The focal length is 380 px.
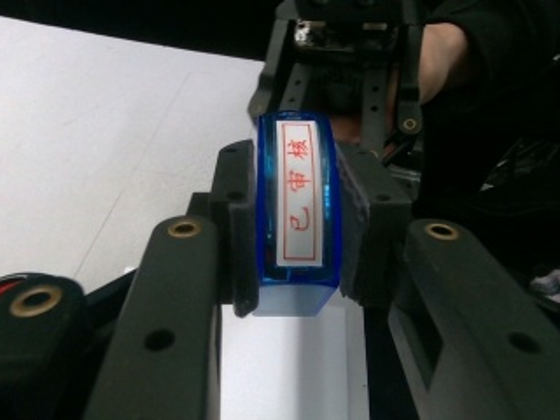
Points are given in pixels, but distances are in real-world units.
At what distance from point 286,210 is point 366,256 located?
23 mm

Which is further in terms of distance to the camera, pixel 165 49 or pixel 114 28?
pixel 114 28

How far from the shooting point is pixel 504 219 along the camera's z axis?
0.339m

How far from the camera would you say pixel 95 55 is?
46.3 centimetres

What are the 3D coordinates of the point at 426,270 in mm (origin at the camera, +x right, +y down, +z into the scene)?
(27, 11, 72)

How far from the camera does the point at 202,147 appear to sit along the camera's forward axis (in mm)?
365

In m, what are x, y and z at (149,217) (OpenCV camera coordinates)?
(-0.103, 0.006, 0.297)

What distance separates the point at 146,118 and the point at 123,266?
0.606 ft

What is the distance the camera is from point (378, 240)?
0.089m

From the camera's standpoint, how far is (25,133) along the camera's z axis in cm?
34.4

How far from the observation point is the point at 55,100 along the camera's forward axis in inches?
15.18

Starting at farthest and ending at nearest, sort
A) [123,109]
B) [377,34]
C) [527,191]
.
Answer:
[123,109] → [527,191] → [377,34]

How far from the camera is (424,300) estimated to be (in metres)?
0.071

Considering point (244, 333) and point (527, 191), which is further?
point (527, 191)

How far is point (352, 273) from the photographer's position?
0.311 feet

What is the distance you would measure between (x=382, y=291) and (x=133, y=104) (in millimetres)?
382

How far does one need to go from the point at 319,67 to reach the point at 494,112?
9.46 inches
